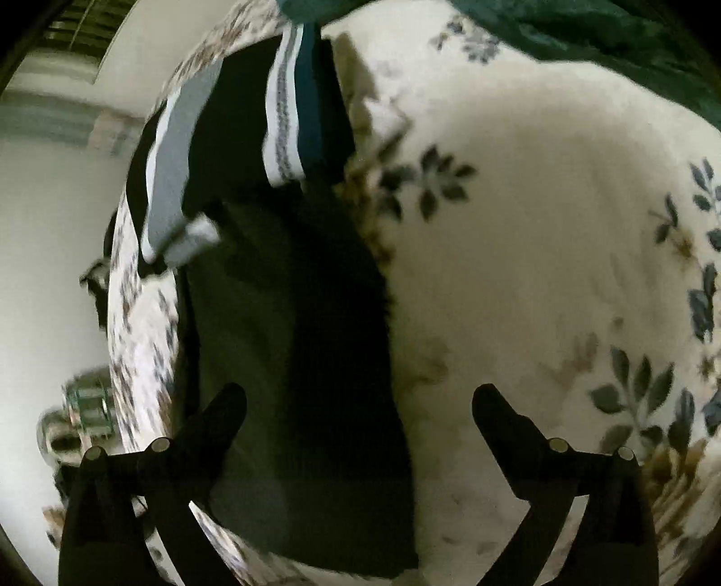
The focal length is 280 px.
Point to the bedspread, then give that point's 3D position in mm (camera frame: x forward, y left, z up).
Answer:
(540, 270), at (144, -115, 21)

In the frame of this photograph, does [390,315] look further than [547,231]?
Yes

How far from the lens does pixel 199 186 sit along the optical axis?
189 millimetres

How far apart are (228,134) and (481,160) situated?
0.197 m

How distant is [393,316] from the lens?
19.5cm

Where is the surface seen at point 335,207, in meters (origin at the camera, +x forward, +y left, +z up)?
(0.186, 0.014, 0.067)

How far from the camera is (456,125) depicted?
17.4cm

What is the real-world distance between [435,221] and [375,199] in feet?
0.168

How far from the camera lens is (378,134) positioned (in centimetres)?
20.0

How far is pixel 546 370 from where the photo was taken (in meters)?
0.139

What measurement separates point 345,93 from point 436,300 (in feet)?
0.705

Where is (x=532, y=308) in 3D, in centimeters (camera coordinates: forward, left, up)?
(14.6, -10.8, -0.3)

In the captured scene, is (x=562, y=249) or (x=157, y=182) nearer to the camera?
(x=562, y=249)

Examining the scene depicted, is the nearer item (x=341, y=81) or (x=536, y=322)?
(x=536, y=322)

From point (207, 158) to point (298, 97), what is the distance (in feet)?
0.293

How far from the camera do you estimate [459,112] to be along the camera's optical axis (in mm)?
173

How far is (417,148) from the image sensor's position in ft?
0.611

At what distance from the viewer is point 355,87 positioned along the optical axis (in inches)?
8.25
